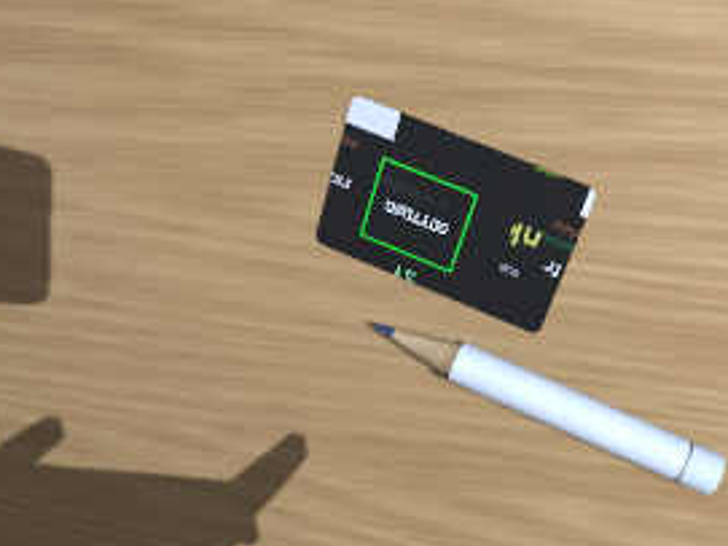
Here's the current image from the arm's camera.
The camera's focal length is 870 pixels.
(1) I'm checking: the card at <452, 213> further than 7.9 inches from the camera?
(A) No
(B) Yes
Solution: B
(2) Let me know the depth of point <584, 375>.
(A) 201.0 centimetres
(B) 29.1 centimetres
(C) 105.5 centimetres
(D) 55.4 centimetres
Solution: B
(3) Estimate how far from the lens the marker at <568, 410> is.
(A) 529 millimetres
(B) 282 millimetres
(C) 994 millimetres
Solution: B
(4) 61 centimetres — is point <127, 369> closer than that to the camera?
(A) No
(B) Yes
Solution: B
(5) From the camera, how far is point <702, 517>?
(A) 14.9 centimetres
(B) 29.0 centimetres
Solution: B
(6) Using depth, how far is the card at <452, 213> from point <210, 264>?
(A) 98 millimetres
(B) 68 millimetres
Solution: A
